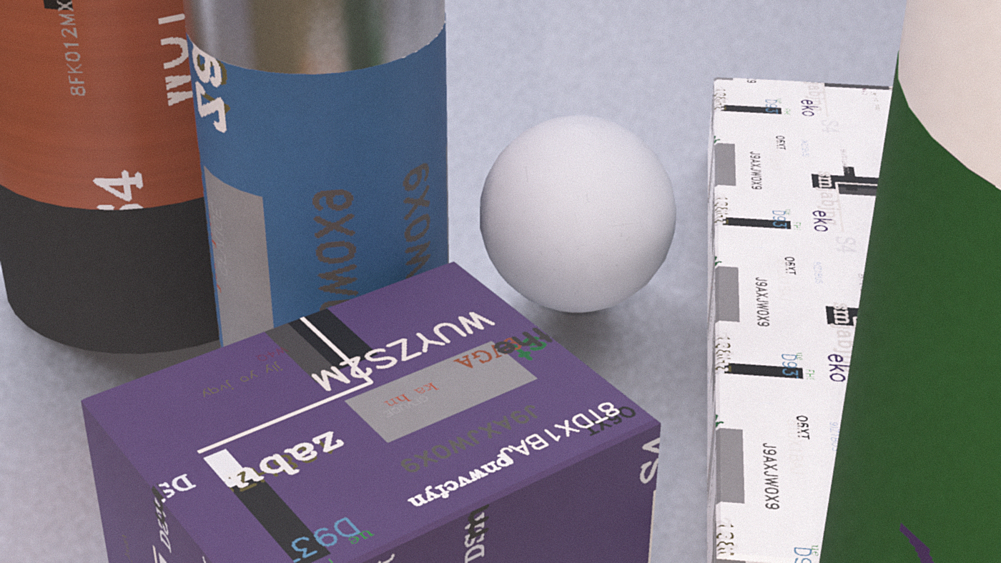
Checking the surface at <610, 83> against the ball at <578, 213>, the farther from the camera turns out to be the surface at <610, 83>.
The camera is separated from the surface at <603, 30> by 21 inches.
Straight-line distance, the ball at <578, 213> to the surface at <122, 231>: 4 inches.
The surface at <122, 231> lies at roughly 14 inches from the camera.
